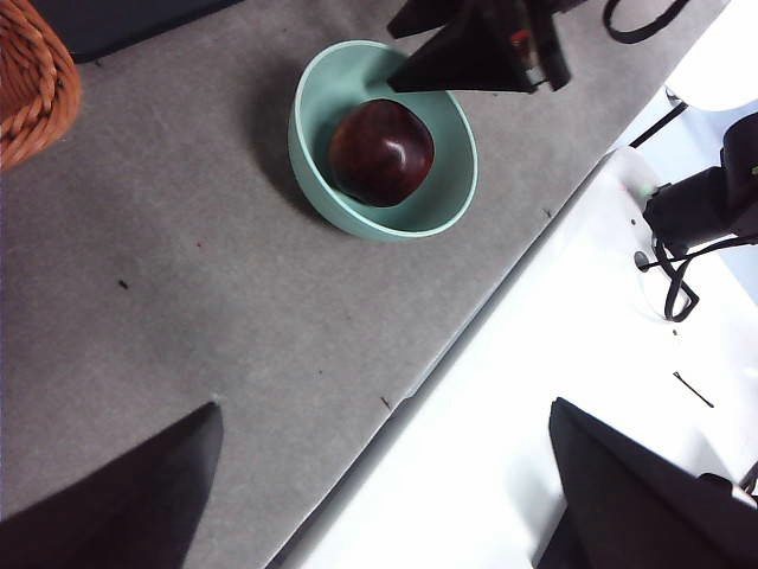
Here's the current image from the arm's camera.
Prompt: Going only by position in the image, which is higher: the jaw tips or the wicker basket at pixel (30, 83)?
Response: the wicker basket at pixel (30, 83)

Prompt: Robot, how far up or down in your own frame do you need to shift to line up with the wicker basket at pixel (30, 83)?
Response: up: 71mm

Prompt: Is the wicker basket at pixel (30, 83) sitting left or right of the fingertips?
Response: left

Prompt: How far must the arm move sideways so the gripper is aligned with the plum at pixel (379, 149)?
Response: left: 6mm

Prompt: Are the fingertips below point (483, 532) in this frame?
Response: no

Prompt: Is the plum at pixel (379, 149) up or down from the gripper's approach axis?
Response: up

